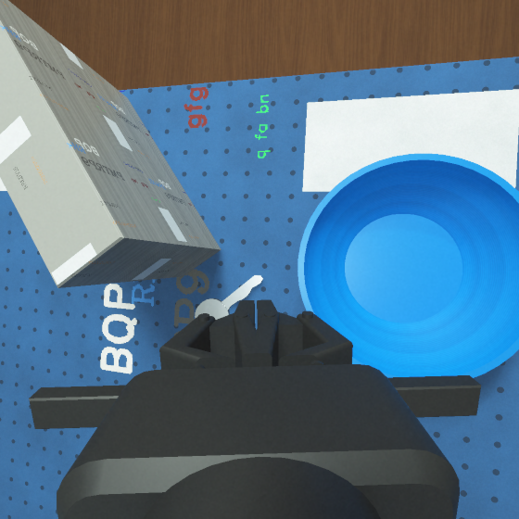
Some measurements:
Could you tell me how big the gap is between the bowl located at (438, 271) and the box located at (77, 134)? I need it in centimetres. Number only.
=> 6
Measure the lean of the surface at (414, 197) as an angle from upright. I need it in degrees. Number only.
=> 45
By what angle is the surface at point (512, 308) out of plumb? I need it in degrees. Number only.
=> 35
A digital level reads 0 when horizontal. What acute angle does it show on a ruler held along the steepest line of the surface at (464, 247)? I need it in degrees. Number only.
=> 42
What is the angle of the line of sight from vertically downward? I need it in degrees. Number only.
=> 13
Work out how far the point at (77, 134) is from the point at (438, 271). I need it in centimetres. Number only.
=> 19
